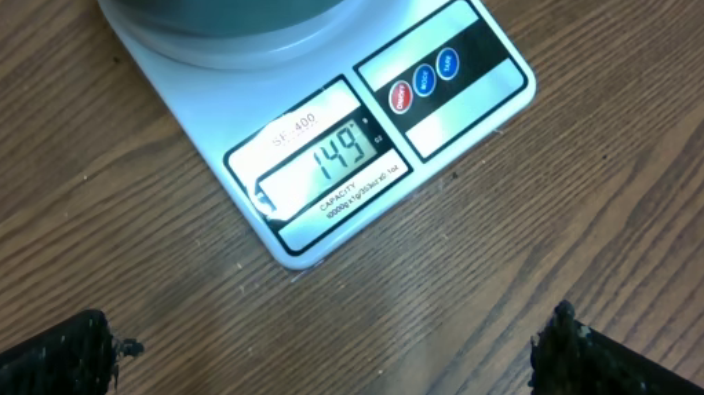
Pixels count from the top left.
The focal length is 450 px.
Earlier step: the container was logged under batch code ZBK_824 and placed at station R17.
> How far is the scale located at column 470, row 83 from me, looking through this camera? Tell me briefly.
It's 0.213 metres away.
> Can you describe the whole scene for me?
A white digital scale with a small display and three round buttons sits on a brown wood-grain surface, with something rounded and greenish on top of it, partly out of view. Two dark gripper fingers with ragged tips reach in from the bottom left and bottom right corners.
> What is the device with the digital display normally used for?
Weighing things
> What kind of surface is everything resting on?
A brown wood-grain surface
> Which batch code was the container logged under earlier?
The container was logged under batch code ZBK_824.
